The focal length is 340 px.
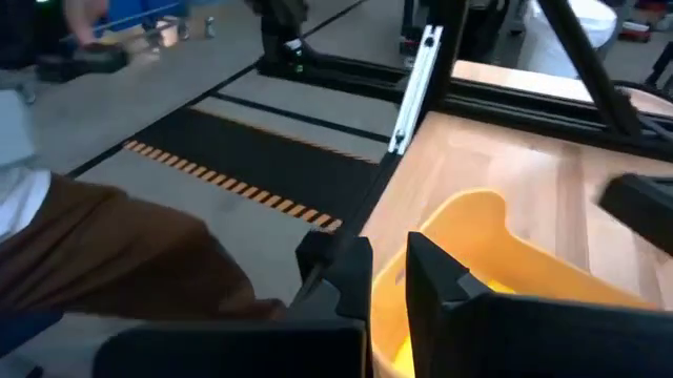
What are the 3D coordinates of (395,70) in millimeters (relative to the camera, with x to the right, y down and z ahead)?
(85, -179, 505)

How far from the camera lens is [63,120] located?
2.088m

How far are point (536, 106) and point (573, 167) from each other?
0.108m

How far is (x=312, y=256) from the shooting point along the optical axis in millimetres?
285

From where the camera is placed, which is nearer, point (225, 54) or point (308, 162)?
point (308, 162)

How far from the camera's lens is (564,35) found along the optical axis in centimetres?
34.1

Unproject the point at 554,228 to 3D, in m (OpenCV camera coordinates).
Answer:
(0.195, 0.034, 0.305)

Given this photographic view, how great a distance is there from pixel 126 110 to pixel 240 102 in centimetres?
71.7

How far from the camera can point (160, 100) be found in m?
2.245

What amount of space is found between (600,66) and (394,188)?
0.248m

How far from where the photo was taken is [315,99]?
219.4 cm

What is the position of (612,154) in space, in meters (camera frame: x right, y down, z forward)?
(0.312, -0.041, 0.384)

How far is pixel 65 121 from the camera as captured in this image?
2077 millimetres

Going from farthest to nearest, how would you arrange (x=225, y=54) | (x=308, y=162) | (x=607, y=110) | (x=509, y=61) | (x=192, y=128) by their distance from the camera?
(x=225, y=54) → (x=509, y=61) → (x=192, y=128) → (x=308, y=162) → (x=607, y=110)

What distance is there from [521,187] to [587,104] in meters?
0.180

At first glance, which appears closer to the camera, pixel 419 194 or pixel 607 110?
pixel 419 194

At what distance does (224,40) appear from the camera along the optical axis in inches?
120.80

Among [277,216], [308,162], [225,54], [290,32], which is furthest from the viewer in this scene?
[225,54]

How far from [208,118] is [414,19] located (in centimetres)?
156.7

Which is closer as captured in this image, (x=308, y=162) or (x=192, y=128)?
(x=308, y=162)

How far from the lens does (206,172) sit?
65.53 inches

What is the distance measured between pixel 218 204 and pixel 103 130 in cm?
106.2

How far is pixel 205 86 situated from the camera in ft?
7.793
